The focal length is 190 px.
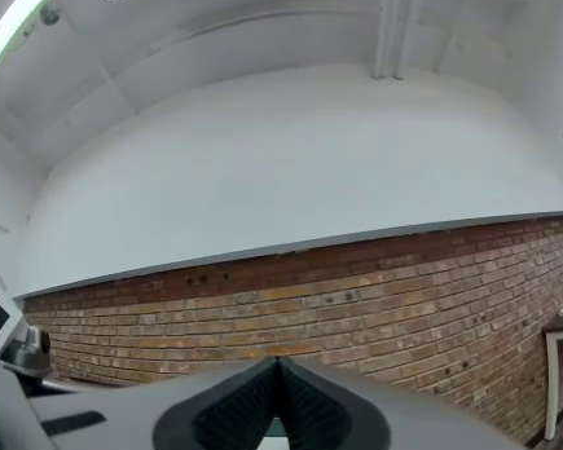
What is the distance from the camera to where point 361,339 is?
26.49 inches

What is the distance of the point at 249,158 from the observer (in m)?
1.038

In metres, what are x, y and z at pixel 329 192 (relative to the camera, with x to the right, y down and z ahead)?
(0.210, -0.149, 0.867)

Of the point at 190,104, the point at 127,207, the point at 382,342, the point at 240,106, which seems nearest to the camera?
the point at 382,342

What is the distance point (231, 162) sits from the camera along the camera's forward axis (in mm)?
1045

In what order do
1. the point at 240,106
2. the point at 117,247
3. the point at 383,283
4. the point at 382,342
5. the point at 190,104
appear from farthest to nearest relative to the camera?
the point at 190,104
the point at 240,106
the point at 117,247
the point at 383,283
the point at 382,342

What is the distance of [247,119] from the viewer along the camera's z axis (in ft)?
4.041

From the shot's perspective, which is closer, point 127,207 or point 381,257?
point 381,257

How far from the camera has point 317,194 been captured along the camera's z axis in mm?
867

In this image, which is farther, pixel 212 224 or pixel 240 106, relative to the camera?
pixel 240 106

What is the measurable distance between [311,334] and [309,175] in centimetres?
70.9

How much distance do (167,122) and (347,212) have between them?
5.087 feet

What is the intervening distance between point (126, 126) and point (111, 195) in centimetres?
99.4

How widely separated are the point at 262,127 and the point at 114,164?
3.940 feet

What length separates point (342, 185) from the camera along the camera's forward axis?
34.56 inches

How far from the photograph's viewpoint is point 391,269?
80.0cm

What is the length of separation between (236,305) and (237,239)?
29.5 cm

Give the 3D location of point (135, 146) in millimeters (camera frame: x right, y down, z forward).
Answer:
(-1144, -668, 1341)

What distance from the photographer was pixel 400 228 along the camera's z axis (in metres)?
0.765

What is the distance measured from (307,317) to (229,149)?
97.7 centimetres

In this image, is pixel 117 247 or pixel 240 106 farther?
pixel 240 106

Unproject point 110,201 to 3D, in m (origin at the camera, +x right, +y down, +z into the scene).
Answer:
(-1.134, -0.207, 1.084)

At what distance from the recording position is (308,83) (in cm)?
140.5
